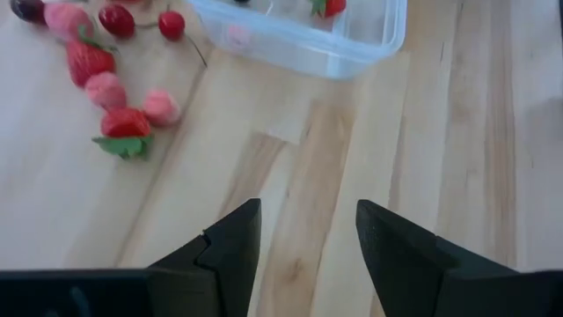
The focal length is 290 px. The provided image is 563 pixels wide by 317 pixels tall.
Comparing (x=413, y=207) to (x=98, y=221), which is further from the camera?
(x=413, y=207)

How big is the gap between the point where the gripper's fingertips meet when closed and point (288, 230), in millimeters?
123

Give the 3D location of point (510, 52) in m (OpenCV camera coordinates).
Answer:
(0.264, -0.128, 0.328)

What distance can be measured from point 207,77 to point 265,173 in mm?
101

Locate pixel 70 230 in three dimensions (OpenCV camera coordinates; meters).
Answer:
(-0.152, 0.048, 0.200)

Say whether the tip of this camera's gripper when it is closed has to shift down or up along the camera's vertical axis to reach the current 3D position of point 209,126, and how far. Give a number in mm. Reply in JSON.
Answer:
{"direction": "up", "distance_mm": 49}

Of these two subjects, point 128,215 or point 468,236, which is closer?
point 128,215

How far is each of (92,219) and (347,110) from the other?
22.6cm

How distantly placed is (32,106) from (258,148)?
6.99 inches

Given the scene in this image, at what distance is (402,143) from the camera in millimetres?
268

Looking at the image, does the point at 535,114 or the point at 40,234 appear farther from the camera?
the point at 535,114

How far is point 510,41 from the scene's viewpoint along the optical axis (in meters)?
0.333

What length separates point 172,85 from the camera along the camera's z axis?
24.3 centimetres

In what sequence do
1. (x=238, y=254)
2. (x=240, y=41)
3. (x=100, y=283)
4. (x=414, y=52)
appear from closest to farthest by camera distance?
(x=100, y=283) → (x=238, y=254) → (x=240, y=41) → (x=414, y=52)

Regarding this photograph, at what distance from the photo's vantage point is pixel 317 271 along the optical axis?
22.3cm

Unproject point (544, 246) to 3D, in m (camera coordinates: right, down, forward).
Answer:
(0.246, 0.079, 0.266)

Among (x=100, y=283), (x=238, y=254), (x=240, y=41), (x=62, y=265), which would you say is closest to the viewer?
(x=100, y=283)

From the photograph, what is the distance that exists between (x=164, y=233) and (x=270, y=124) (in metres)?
0.121

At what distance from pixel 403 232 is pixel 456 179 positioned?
23.3 centimetres

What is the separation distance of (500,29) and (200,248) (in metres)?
0.425

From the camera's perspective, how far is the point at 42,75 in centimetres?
22.6

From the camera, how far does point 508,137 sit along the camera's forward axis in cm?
29.3

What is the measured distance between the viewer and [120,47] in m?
0.244

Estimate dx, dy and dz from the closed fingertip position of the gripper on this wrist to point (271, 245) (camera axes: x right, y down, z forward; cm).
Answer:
(-2.0, 4.5, 11.2)

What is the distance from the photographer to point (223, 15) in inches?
7.87

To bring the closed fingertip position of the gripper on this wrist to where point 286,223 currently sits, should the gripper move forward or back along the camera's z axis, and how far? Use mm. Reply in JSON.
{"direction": "forward", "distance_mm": 119}

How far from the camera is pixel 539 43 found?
0.341 metres
